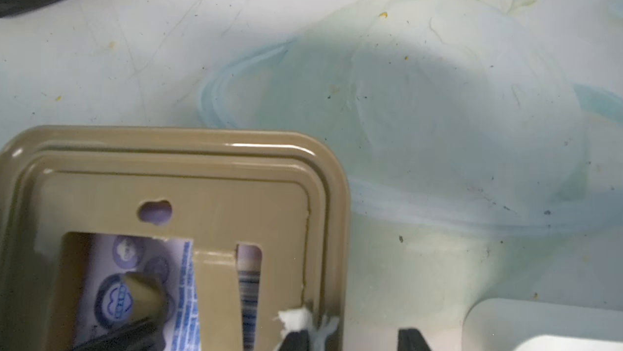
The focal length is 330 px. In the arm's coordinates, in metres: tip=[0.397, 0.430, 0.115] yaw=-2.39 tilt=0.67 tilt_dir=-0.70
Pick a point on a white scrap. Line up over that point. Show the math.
White scrap: at (296, 319)
Where the gripper would land: (351, 326)
Error right in the picture ≈ -0.018 m
Error up in the picture ≈ 0.003 m
Picture right, in the arm's axes = (cos(yaw), sin(yaw)) = (cos(-2.39), sin(-2.39)) = (-0.731, -0.683)
Picture up, in the arm's axes = (-sin(yaw), cos(yaw)) = (0.683, -0.731)
Move = error right · picture right + error up · picture up = -0.018 · (-0.731, -0.683) + 0.003 · (0.683, -0.731) = (0.015, 0.010) m
Target = tip + move = (0.397, 0.430) + (0.015, 0.010) = (0.412, 0.440) m
Distance to move = √(0.015² + 0.010²) = 0.018 m
Already lined up (within 0.02 m)? 0.018 < 0.02, so yes
